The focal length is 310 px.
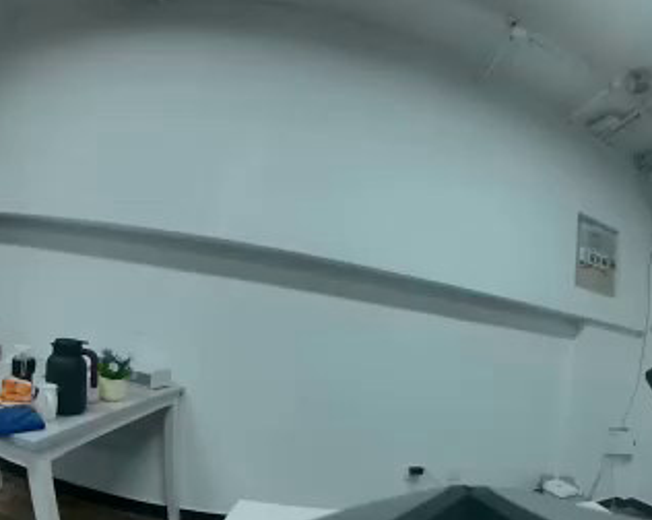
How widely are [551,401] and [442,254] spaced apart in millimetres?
1219

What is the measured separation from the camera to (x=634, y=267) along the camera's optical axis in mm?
1529

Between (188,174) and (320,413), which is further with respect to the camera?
(188,174)

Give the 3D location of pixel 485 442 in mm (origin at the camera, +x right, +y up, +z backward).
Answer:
(867, -1073, -1443)

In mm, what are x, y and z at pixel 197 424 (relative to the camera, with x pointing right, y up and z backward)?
(-723, -793, -1567)

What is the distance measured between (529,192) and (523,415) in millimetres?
1449

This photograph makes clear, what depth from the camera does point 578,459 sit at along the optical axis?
129.0 cm

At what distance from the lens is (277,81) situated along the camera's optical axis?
1.87 meters

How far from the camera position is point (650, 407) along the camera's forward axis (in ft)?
3.77

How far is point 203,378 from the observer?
5.306 feet

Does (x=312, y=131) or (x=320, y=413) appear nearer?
(x=320, y=413)

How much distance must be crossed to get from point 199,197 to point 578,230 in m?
2.26

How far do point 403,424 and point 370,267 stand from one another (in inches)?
34.10

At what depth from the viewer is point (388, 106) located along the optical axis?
5.969 ft

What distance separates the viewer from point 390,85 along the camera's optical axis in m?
1.85

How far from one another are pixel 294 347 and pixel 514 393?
51.99 inches

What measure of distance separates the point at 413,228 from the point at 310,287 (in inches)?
24.61

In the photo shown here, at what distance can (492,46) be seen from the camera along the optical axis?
5.658 ft

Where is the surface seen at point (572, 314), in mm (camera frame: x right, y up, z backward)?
(1499, -292, -1497)

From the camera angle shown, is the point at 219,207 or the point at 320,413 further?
the point at 219,207

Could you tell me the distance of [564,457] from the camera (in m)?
1.31
